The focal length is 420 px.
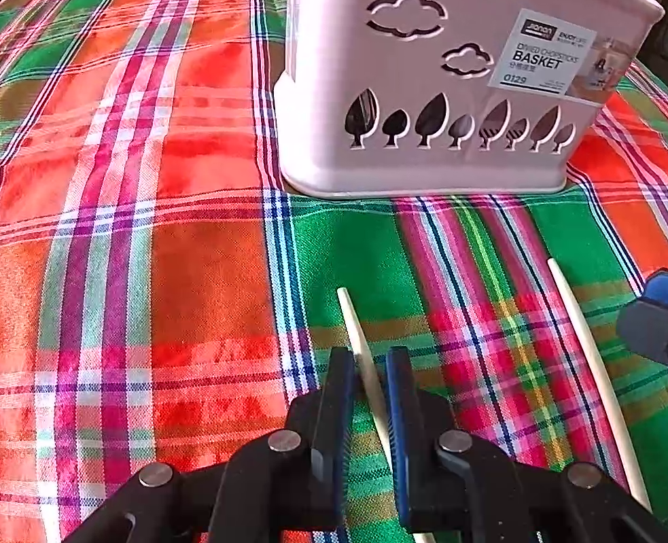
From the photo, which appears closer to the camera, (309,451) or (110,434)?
(309,451)

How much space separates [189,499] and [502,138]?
0.553 ft

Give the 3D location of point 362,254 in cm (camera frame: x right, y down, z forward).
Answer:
(1.0, -0.6, 15.2)

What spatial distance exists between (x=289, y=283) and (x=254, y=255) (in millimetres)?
16

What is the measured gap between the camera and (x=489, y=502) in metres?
0.061

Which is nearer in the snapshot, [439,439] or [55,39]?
[439,439]

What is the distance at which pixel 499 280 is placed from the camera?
0.152 m

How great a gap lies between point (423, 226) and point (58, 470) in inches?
6.28

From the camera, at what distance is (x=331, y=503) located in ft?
0.232

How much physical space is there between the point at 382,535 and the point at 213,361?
0.238 feet

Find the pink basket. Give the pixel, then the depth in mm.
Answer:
(444, 67), 128 mm

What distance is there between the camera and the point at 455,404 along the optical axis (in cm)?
12.6

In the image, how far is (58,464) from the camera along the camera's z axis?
98 mm

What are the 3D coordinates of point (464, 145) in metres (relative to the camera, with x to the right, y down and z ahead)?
(0.053, -0.052, 0.161)

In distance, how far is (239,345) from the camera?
0.129 m

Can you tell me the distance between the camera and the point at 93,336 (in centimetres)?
12.2

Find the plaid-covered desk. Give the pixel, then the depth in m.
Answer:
(105, 182), 0.155 m

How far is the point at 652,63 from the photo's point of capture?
87.44 inches

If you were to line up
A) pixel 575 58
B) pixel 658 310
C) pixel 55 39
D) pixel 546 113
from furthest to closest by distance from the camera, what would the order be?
pixel 55 39 → pixel 546 113 → pixel 575 58 → pixel 658 310
